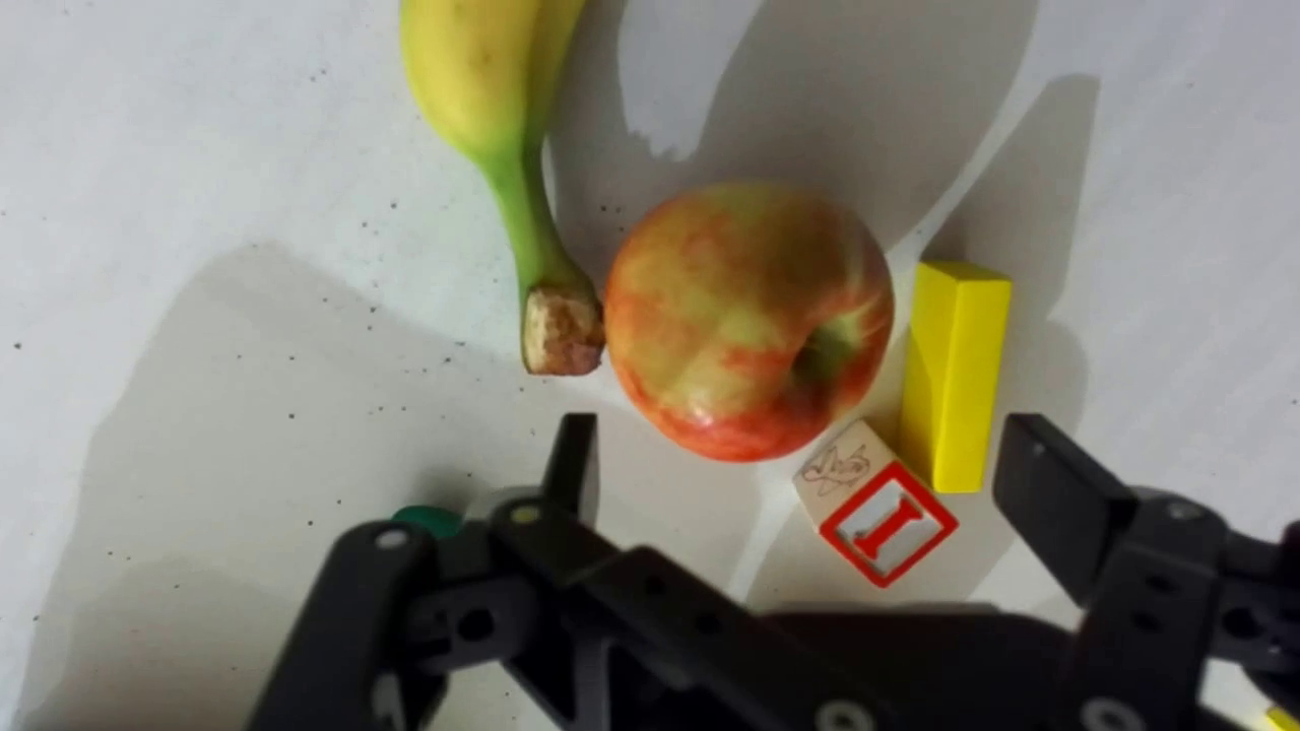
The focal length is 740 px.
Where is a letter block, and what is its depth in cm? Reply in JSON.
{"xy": [885, 513], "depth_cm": 20.9}
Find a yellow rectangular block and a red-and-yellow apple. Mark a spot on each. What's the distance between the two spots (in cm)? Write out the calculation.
Yellow rectangular block: pixel (954, 376), depth ≈ 19.9 cm
Red-and-yellow apple: pixel (746, 321), depth ≈ 15.2 cm
Gap across the image ≈ 6.2 cm
Depth gap = 19.9 − 15.2 = 4.7 cm
Distance = √(gap across the image² + depth gap²) = √(6.2² + 4.7²) = 7.8 cm
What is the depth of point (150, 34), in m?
0.186
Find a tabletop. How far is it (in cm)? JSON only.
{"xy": [203, 184], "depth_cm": 19.8}
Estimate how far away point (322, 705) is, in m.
0.079
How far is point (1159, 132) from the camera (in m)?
0.208
